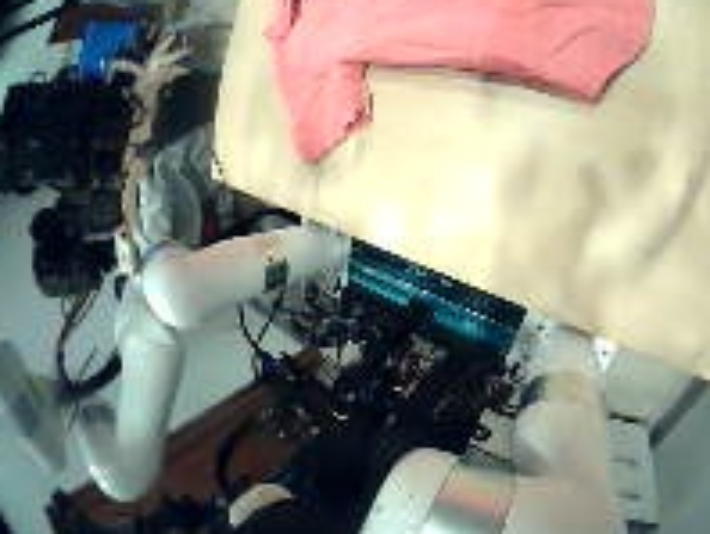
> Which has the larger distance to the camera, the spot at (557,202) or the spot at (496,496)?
The spot at (557,202)
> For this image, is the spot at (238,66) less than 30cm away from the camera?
Nope
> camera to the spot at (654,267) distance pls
About 16.7cm
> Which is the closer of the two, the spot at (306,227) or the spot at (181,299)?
The spot at (181,299)
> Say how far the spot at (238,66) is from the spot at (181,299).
About 57.3cm
